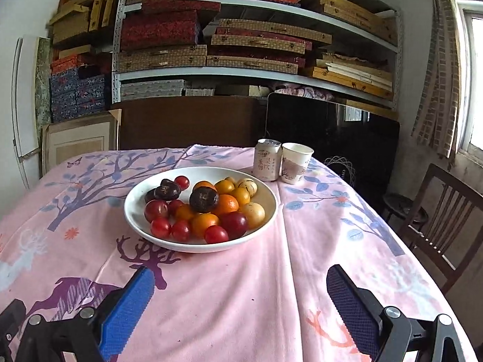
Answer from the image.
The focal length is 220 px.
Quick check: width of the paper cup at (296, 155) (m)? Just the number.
0.062
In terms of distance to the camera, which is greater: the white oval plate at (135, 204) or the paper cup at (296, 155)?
paper cup
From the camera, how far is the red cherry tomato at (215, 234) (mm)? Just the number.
268
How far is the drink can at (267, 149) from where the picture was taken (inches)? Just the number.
18.4
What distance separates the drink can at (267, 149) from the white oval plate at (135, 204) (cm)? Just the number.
30.0
